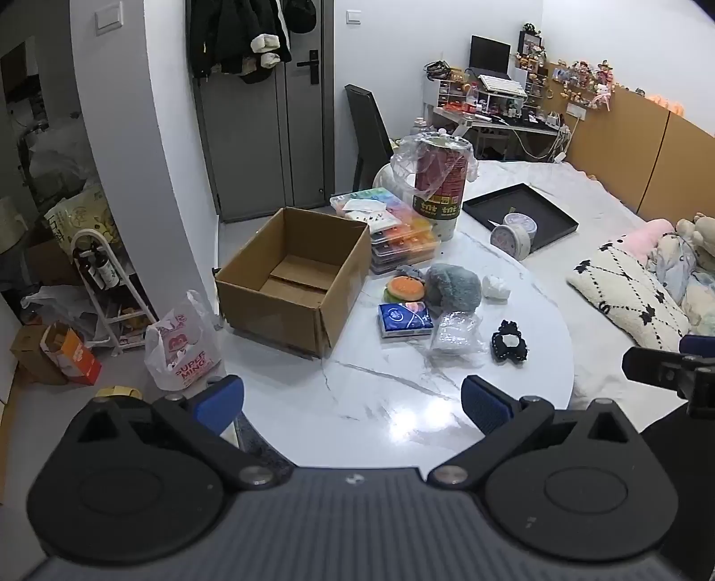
[request] Between the blue tissue pack and the plastic bag at (182, 343), which one is actually smaller?
[reply] The blue tissue pack.
[request] With the blue tissue pack as the reference, is the plastic bag at (182, 343) to its left or right in the image?
[reply] Left.
[request] Toward the cardboard box at (291, 287), how far does the plastic bag at (182, 343) need to go in each camera direction: left/right, up/down, forward/back? Use m. No need to be exact.
[reply] 0.54 metres to the right, 0.19 metres up, 0.58 metres back.
[request] To get the blue tissue pack over to the plastic bag at (182, 343), would it have to move closer to the camera or farther from the camera?
[reply] Farther.
[request] Is the cardboard box at (291, 287) too wide for fingers limited to a 0.09 metres opening? Reply YES or NO.
[reply] YES.
